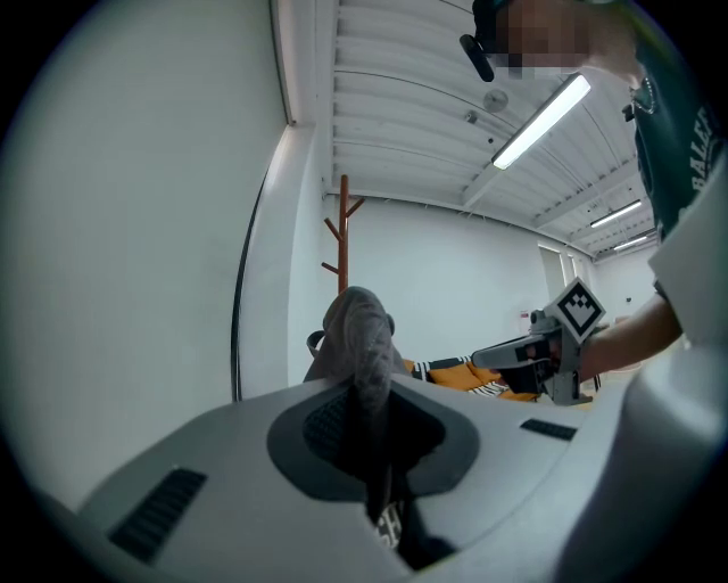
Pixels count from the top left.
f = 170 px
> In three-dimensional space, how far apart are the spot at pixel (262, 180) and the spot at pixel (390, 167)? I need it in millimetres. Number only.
1433
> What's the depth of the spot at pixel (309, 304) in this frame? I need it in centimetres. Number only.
124.3
